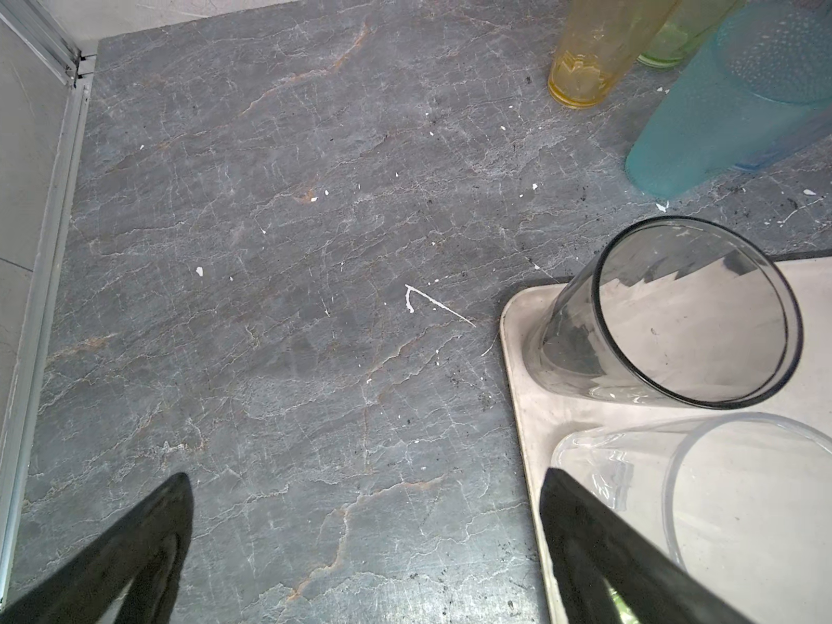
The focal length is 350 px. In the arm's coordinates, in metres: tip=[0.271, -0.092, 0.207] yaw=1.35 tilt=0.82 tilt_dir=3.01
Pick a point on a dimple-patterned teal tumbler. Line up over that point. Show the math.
Dimple-patterned teal tumbler: pixel (768, 72)
Spot straight below the gripper: (389, 455)
Gap right in the image ~ 0.251 m
Gap up in the image ~ 0.212 m
Image right, in the arm's axes = (cos(yaw), sin(yaw)) = (cos(1.35), sin(1.35)) = (0.219, 0.976)
Image up, in the arm's axes = (-sin(yaw), cos(yaw)) = (-0.976, 0.219)
Move = gap right * image right + gap up * image up = 0.251 * (0.219, 0.976) + 0.212 * (-0.976, 0.219) = (-0.152, 0.291) m
New position = tip + move = (0.271, -0.092) + (-0.152, 0.291) = (0.119, 0.199) m
Distance to move = sqrt((-0.152)**2 + 0.291**2) = 0.328 m
Lined up to begin with (within 0.02 m)? 0.328 >= 0.02, so no
